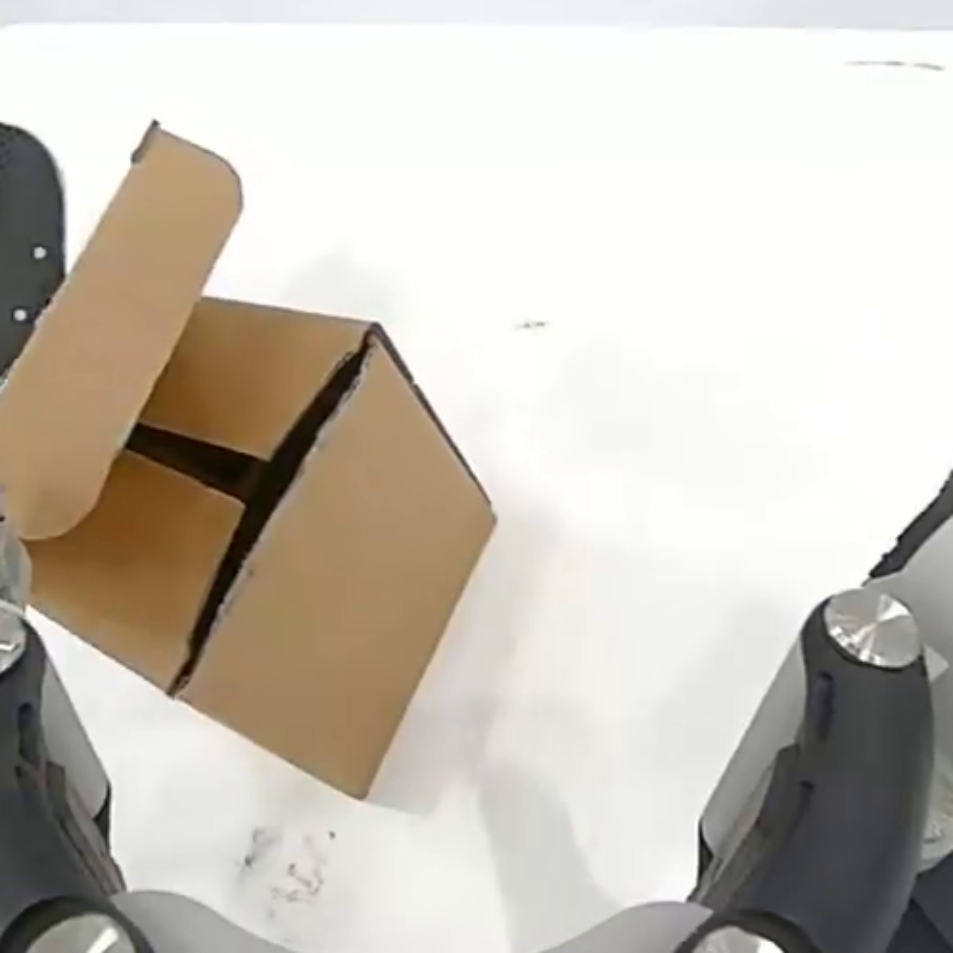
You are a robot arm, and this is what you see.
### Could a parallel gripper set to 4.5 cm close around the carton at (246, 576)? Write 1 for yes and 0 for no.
0

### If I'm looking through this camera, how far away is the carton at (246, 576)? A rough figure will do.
Approximately 18 cm.

